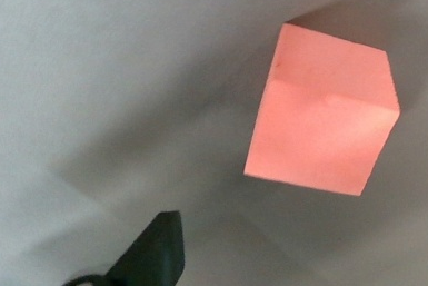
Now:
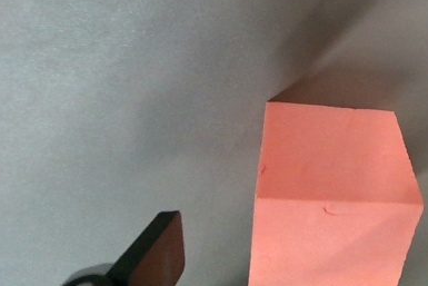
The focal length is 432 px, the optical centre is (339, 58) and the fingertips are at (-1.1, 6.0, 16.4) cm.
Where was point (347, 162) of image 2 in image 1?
[344, 73]
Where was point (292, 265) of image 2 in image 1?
[286, 147]
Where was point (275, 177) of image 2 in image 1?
[285, 71]
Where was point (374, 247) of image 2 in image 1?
[354, 143]
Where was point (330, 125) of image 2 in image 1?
[333, 48]
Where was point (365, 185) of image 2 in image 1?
[356, 89]
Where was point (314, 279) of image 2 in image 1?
[301, 164]
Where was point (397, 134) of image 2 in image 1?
[386, 65]
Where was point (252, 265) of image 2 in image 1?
[253, 141]
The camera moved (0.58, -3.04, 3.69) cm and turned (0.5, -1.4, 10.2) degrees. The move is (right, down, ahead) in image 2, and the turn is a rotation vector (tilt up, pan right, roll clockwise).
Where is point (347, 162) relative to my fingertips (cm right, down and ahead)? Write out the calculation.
Match in image 1: (344, 73)
Lens distortion: small
Corrected for the turn = (344, 73) rotated by (-0.5, 1.4, -10.2) degrees = (357, 75)
Parallax in y = 75 - 162 = -87 px
Pixels from centre = 75 - 58 = 17 px
Depth = (focal length * move down - pixels from centre * move ahead) / parallax = (432 * (-3.04) - 17 * 3.69) / (-87) = (-1313.28 - 62.73) / (-87) = -1376.01 / (-87) = 15.8 cm
Right of the camera = (x - centre x) * depth / focal length = (347 - 339) * 15.8 / 432 = 0.3 cm
Down from the camera = (y - centre y) * depth / focal length = (162 - 58) * 15.8 / 432 = 3.8 cm
From the fingertips = (right, down, depth) - fingertips = (0.3, 3.8, 15.8) - (-1.1, 6.0, 16.4) = (1.4, -2.2, -0.6) cm
Between the fingers? no
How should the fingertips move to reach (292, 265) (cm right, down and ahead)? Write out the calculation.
Match in image 1: (286, 147)
Lens distortion: small
Corrected for the turn = (286, 147) rotated by (-0.5, 1.4, -10.2) degrees = (313, 158)
Parallax in y = 158 - 265 = -107 px
Pixels from centre = 158 - 58 = 100 px
Depth = (focal length * move down - pixels from centre * move ahead) / parallax = (432 * (-3.04) - 100 * 3.69) / (-107) = (-1313.28 - 369) / (-107) = -1682.28 / (-107) = 15.7 cm
Right of the camera = (x - centre x) * depth / focal length = (292 - 339) * 15.7 / 432 = -1.7 cm
Down from the camera = (y - centre y) * depth / focal length = (265 - 58) * 15.7 / 432 = 7.5 cm
From the fingertips = (right, down, depth) - fingertips = (-1.7, 7.5, 15.7) - (-1.1, 6.0, 16.4) = (-0.6, 1.5, -0.7) cm
Between the fingers? maybe
